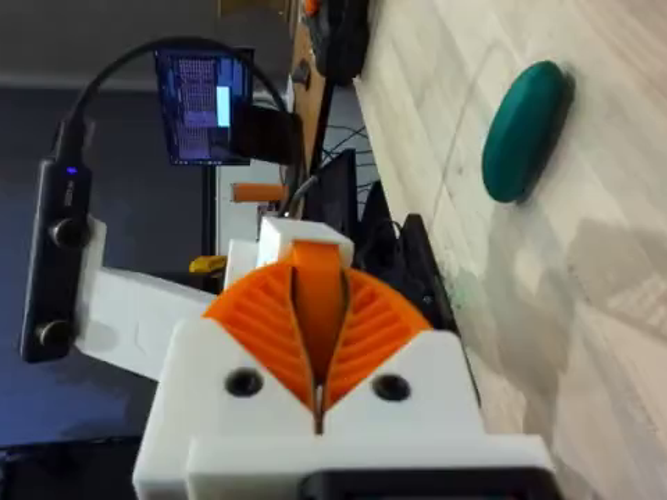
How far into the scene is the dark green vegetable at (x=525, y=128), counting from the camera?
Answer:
11.9 in.
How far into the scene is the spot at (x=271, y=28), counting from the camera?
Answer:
77.0 in.
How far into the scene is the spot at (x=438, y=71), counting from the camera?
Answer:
18.3 in.
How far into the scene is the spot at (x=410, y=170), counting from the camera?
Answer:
21.1 in.
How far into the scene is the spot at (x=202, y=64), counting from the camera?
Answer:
60.6 in.
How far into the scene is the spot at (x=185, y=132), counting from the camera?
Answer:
68.2 in.
